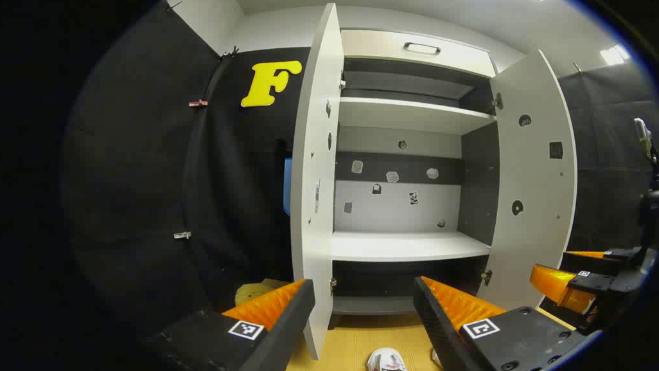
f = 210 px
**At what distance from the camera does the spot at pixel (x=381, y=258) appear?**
0.458 meters

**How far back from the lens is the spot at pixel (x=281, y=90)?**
0.875 meters

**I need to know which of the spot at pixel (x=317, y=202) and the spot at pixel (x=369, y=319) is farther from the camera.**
The spot at pixel (x=369, y=319)

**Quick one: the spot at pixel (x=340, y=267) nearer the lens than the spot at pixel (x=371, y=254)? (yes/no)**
No

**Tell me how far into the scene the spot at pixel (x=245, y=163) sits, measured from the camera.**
0.877 meters

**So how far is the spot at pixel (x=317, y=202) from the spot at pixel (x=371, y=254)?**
0.263 meters

